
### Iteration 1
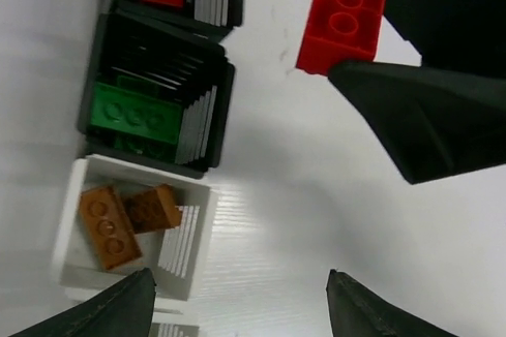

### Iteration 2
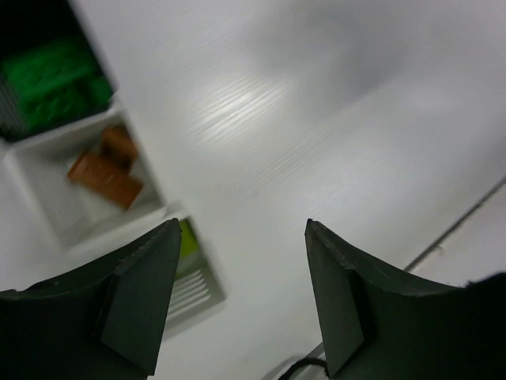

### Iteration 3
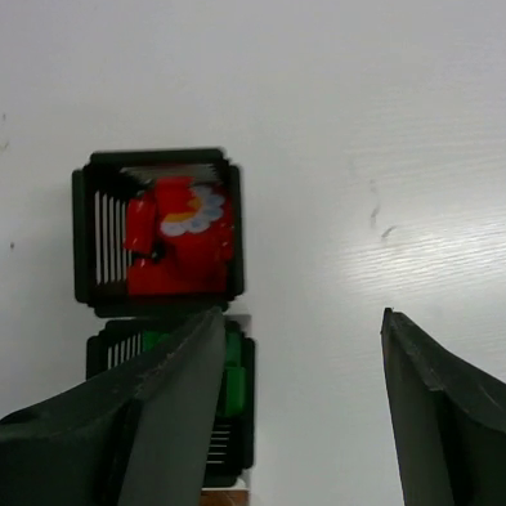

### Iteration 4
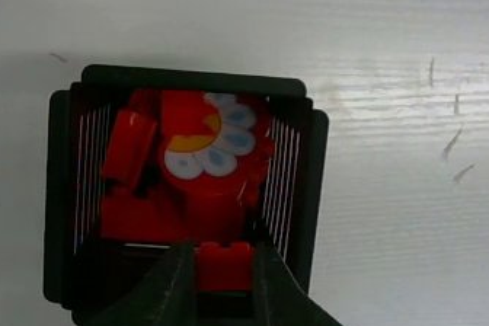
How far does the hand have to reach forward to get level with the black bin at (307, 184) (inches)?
1.4 in
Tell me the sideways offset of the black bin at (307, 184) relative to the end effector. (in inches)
Right: 1.0 in
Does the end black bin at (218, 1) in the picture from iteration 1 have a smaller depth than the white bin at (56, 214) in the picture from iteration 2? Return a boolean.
False
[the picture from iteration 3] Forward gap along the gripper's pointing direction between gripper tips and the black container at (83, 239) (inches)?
3.6 in
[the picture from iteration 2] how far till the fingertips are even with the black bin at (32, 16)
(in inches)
5.8 in
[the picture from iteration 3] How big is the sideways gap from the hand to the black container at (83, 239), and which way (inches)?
Left: 4.5 in
